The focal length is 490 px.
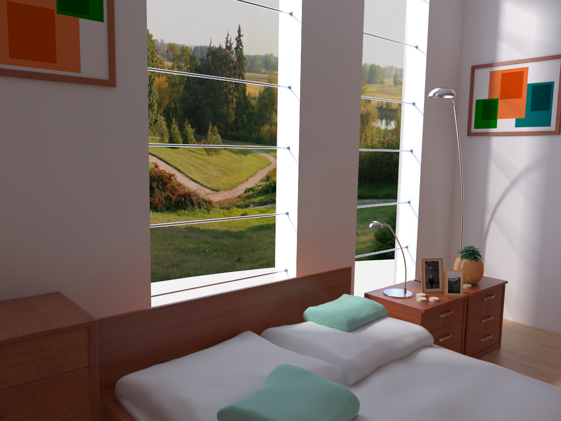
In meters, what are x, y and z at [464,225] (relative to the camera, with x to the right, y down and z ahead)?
(1.42, 0.12, 3.76)

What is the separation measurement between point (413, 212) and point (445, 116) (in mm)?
762

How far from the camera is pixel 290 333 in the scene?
2.16m

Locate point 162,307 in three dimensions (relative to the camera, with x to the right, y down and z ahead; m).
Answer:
(-0.48, 0.39, 1.96)

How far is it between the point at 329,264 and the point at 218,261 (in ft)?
6.92

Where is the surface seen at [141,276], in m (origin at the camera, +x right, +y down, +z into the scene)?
(-0.62, 0.29, 2.16)

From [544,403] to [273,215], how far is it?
155 centimetres

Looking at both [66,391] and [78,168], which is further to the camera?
[78,168]

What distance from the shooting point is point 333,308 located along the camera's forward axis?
2269 mm

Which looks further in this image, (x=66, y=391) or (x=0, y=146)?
(x=0, y=146)

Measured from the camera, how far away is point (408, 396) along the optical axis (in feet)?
5.90

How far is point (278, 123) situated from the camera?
2.81 m

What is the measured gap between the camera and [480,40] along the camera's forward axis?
3.56 meters

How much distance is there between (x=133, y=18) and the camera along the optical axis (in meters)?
2.02

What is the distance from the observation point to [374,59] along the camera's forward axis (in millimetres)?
5297

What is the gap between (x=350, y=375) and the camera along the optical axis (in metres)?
1.86

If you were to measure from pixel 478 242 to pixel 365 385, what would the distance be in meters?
2.22

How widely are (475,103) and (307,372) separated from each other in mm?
2723

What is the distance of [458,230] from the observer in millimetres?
3796

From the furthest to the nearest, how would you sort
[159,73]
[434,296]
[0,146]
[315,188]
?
[159,73] > [315,188] > [434,296] > [0,146]

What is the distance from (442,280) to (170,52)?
3096mm

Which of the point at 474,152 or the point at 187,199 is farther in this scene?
the point at 187,199

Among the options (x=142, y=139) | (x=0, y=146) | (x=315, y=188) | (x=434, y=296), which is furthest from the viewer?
(x=315, y=188)
